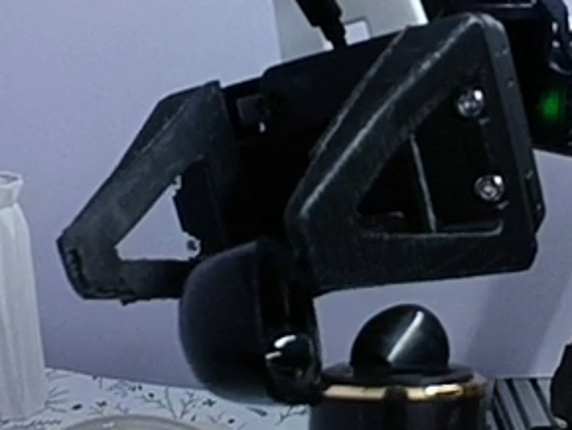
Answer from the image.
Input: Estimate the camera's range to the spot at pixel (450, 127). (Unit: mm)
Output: 152
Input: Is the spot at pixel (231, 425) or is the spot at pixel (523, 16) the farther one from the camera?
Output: spot at pixel (231, 425)
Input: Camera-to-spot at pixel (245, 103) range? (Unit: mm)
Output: 206
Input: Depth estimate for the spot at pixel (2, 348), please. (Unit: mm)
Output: 612
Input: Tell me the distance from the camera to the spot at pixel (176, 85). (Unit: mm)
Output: 698
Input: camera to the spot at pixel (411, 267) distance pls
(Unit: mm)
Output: 132
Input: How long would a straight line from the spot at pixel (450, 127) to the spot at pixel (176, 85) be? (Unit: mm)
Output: 580
